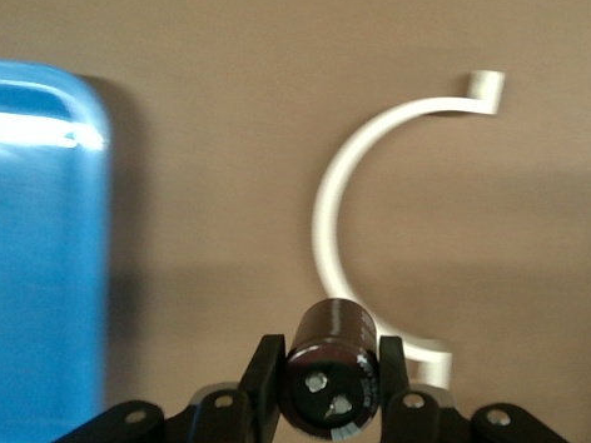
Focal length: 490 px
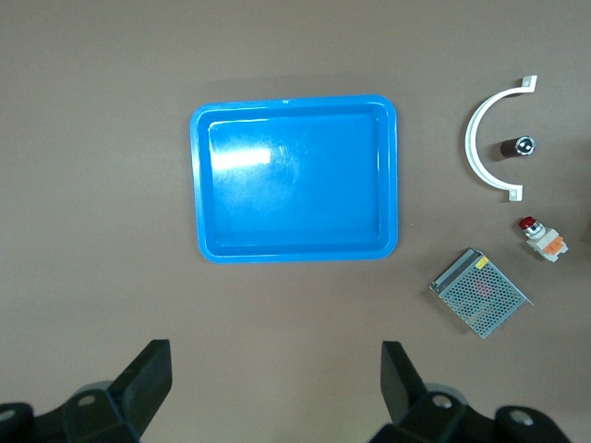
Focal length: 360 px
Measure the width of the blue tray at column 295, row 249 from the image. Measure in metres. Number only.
0.333
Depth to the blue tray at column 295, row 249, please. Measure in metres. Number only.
0.617
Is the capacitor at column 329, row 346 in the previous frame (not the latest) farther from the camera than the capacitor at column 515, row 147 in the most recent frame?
no
